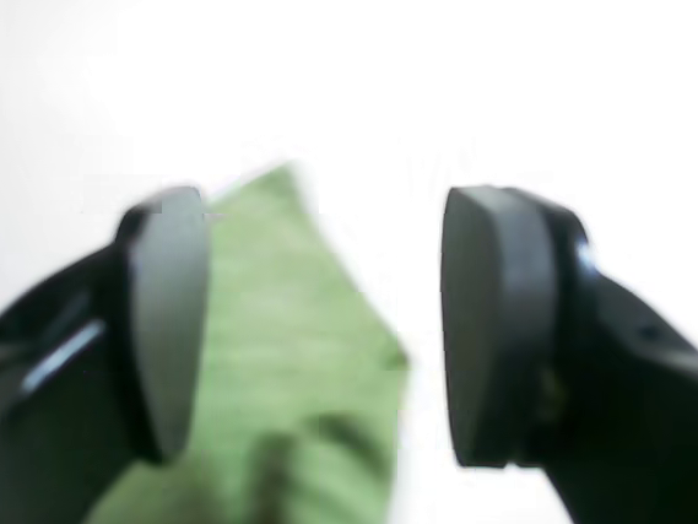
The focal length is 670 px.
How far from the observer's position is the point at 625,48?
0.972 ft

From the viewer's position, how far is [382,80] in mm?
259

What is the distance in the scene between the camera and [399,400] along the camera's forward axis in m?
0.207

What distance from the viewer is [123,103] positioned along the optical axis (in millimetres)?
229

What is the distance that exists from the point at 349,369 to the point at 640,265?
0.120 m

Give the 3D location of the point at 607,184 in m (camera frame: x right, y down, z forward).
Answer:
(0.100, -0.030, 0.261)

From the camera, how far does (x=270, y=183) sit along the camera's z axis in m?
0.229

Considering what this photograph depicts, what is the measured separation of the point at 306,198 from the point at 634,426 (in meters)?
0.164

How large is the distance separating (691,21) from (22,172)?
294 millimetres

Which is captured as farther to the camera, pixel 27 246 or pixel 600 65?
pixel 600 65

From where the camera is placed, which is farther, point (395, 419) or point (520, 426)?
point (395, 419)

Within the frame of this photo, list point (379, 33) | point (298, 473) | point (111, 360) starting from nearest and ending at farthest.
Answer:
1. point (111, 360)
2. point (298, 473)
3. point (379, 33)

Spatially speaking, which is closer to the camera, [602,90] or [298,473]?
[298,473]

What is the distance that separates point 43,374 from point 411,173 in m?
0.183

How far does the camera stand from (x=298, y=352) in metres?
0.206

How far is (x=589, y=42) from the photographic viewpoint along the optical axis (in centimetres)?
29.3

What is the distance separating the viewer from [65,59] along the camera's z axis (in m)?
0.232

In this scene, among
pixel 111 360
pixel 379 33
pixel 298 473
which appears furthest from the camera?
pixel 379 33

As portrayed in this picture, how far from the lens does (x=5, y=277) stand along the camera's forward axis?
7.71 inches

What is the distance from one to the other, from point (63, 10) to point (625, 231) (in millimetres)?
223

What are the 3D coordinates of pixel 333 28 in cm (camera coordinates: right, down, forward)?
(-0.6, -9.2, 26.4)

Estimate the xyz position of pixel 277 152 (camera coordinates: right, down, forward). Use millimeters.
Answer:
(-25, -38, 235)
